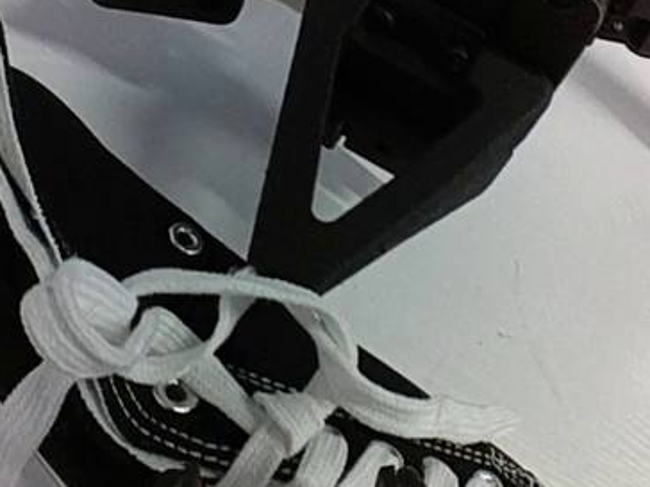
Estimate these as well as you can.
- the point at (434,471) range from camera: 13.5 centimetres
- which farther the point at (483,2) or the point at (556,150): the point at (556,150)
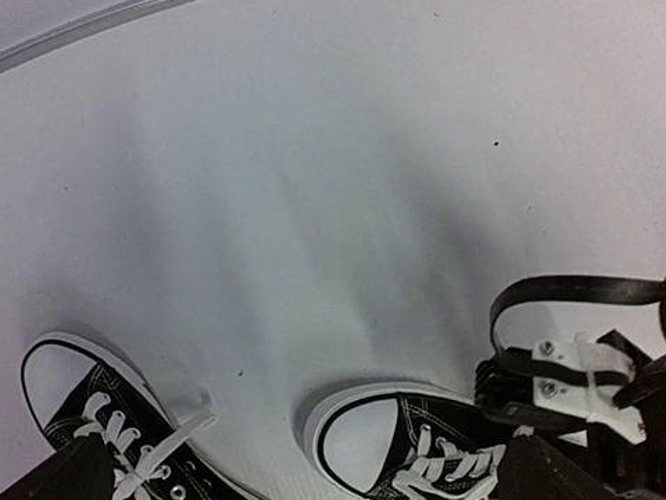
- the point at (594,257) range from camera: 38.9 centimetres
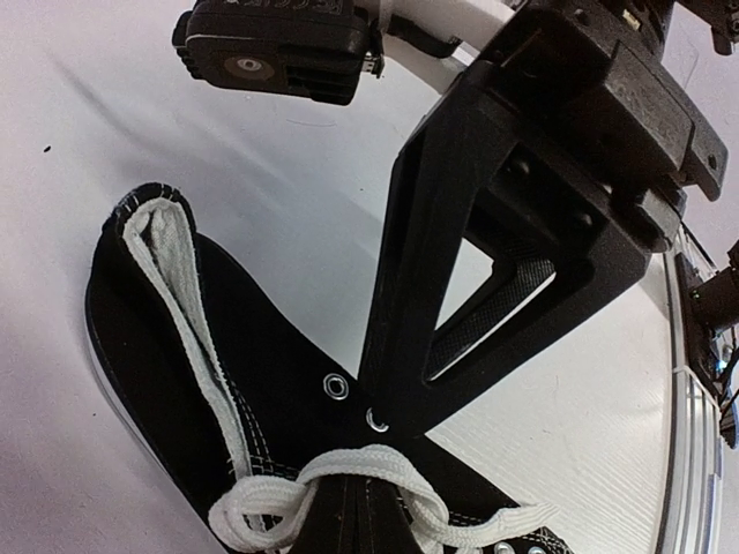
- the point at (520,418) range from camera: 18.5 centimetres
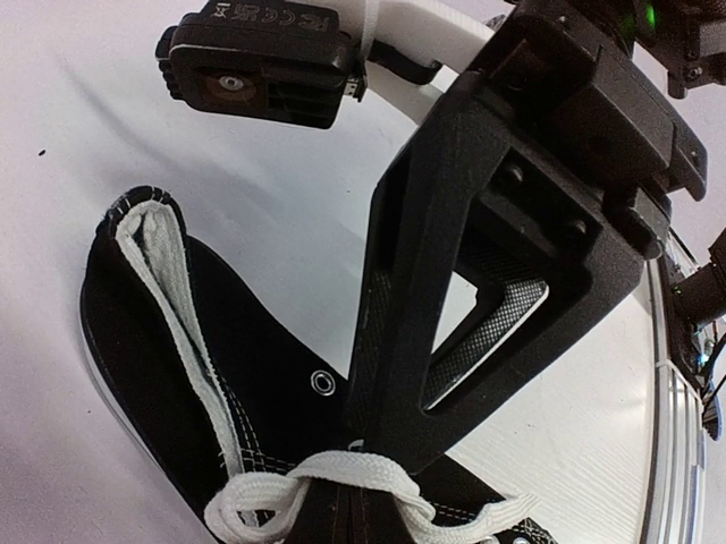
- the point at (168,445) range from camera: 9.5 centimetres
